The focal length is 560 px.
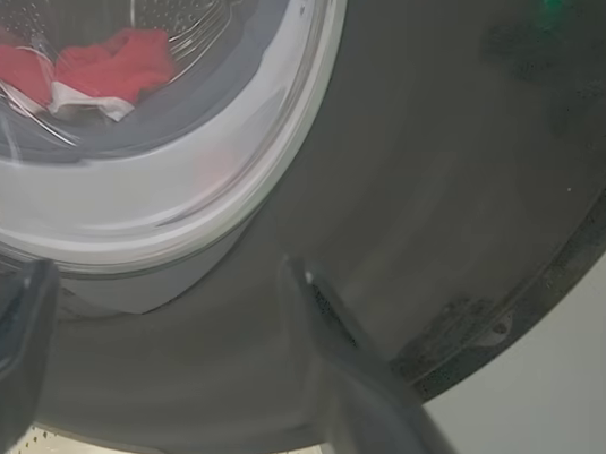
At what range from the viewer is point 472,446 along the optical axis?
2.385ft

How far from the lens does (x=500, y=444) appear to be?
751 mm

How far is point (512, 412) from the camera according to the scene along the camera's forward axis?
802 millimetres

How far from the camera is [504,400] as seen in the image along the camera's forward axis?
814 mm

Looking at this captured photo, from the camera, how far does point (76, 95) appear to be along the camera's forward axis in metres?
0.42
